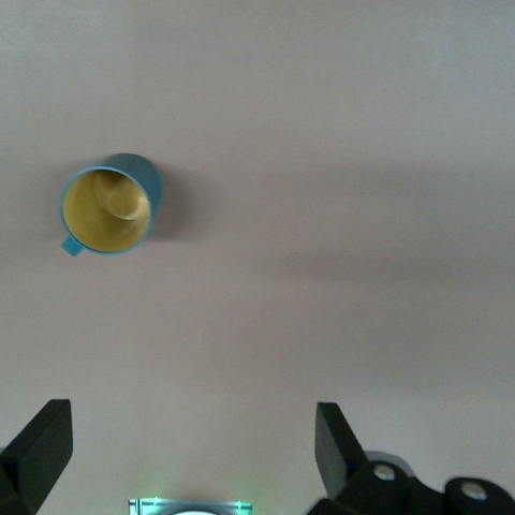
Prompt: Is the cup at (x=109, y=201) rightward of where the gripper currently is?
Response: nope

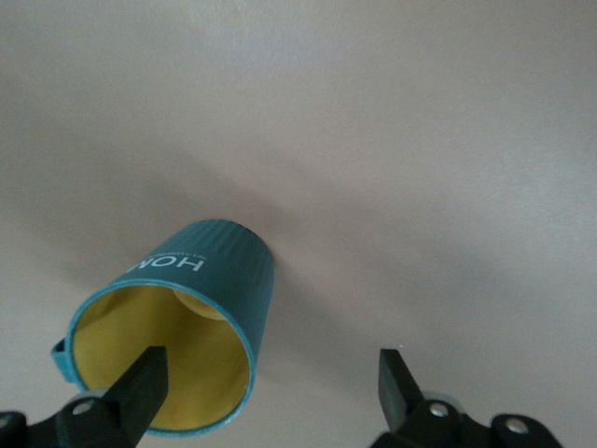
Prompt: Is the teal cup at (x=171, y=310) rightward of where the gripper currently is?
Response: nope

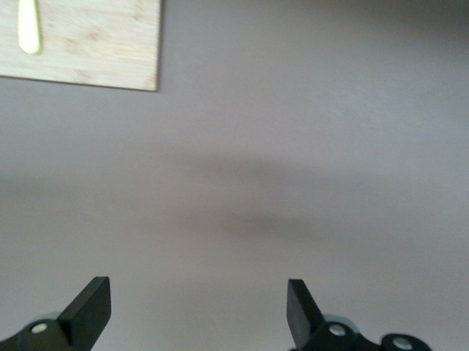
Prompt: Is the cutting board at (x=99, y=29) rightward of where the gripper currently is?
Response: nope

